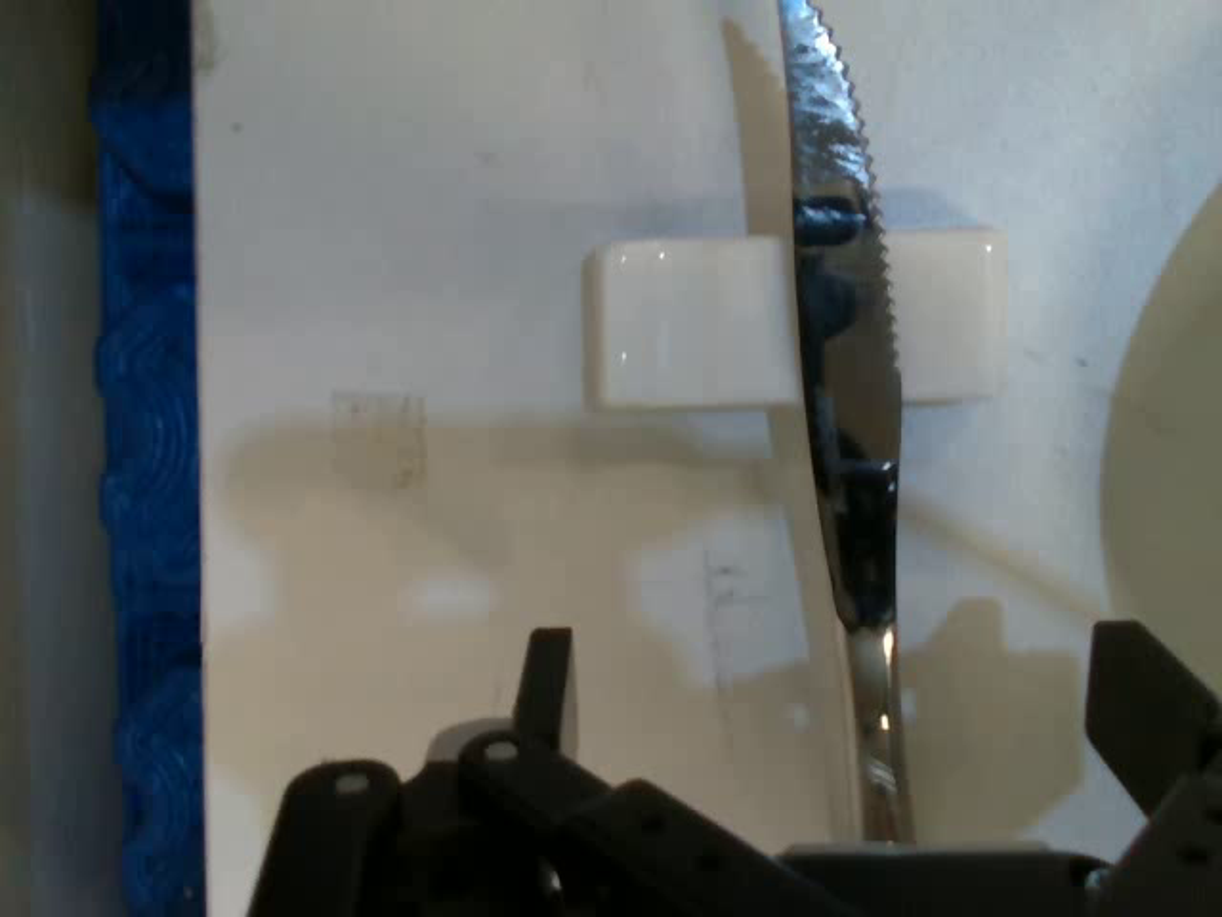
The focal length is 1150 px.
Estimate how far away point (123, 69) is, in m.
0.44
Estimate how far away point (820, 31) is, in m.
0.21
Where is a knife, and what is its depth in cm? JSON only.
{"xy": [846, 325], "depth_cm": 20.8}
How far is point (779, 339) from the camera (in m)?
0.21
